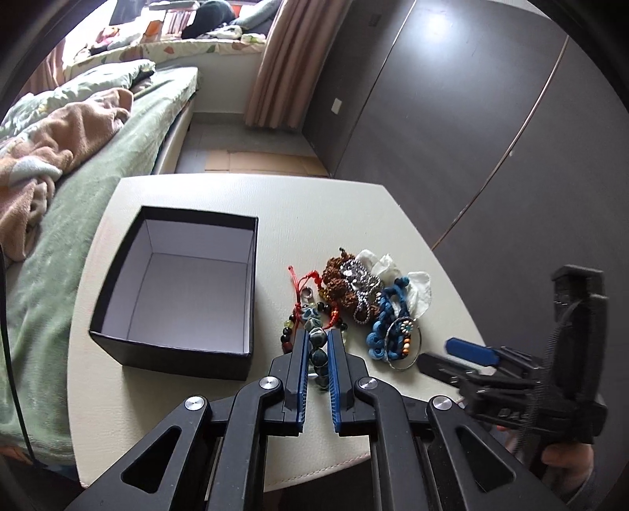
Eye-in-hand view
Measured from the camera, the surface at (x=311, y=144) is 1499 millimeters away.
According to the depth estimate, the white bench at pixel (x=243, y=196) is 290 millimeters from the camera.
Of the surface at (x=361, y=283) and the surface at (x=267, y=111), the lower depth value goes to the surface at (x=361, y=283).
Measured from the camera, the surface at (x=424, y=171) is 721 millimeters away.
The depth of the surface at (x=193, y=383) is 147 millimeters.
